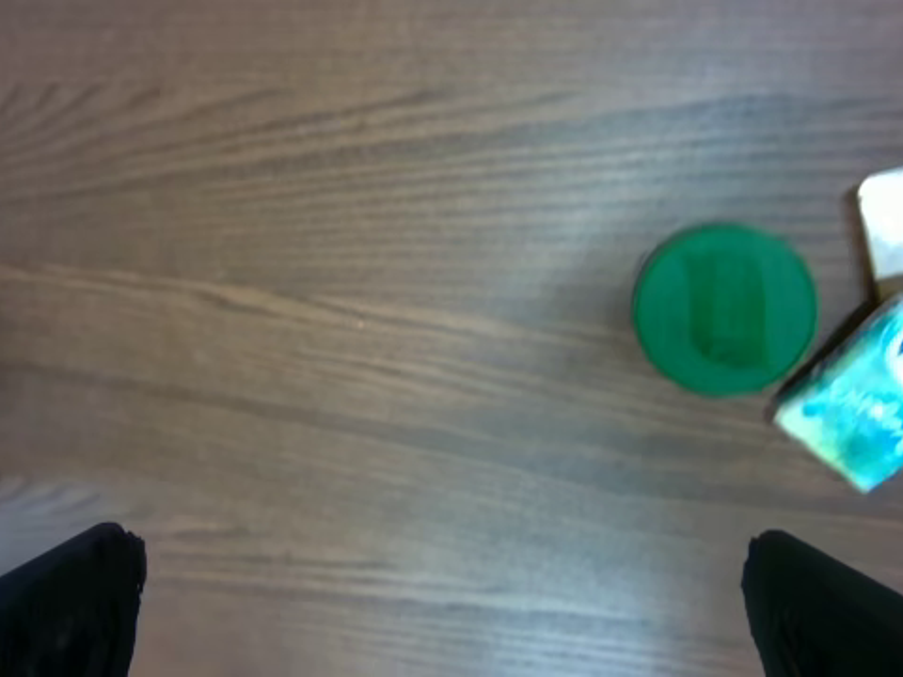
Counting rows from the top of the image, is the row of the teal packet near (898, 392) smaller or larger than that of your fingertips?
The row number is smaller for the teal packet near (898, 392).
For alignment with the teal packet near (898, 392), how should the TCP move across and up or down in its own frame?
Go 0.186 metres to the right and 0.056 metres down.
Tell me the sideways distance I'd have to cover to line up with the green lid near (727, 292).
0.100 metres to the right, roughly.
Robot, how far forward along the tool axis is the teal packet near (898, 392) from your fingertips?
0.152 metres more.
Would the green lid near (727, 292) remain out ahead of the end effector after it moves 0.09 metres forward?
Yes
